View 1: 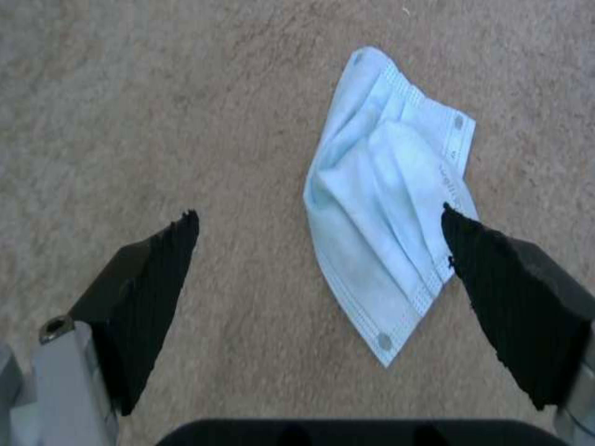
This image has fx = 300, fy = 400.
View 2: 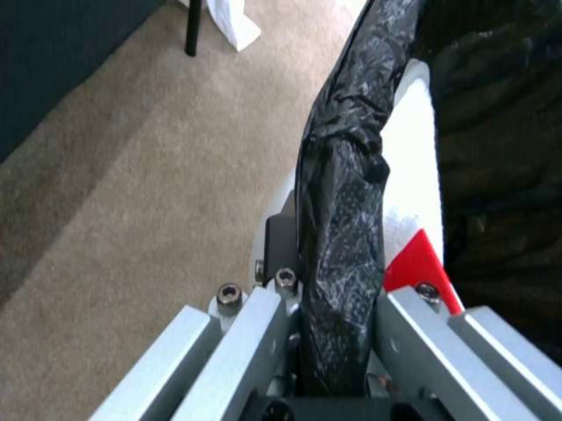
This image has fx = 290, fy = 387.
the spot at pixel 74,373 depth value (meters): 0.367
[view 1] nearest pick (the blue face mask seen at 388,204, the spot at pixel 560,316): spot at pixel 560,316
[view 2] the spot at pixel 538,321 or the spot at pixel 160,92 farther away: spot at pixel 160,92
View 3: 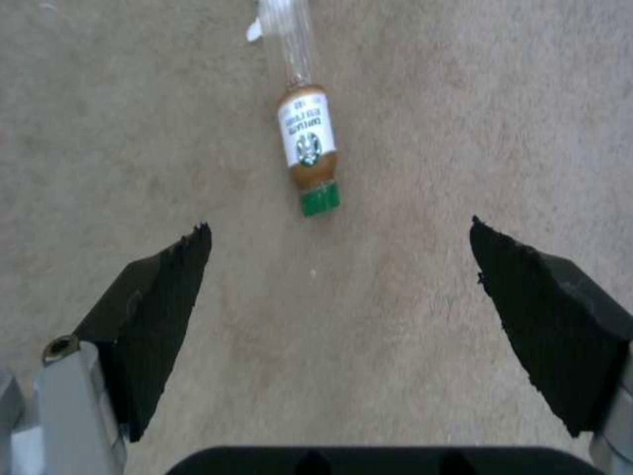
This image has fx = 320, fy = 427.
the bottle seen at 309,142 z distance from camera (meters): 0.303
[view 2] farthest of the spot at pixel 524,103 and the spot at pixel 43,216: spot at pixel 43,216
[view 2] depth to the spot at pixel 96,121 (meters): 0.494
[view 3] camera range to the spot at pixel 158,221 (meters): 0.315
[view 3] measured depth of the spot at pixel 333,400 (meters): 0.345
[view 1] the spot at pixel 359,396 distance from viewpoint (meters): 0.153
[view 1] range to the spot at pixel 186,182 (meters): 0.180
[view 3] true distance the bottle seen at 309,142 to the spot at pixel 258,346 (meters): 0.163
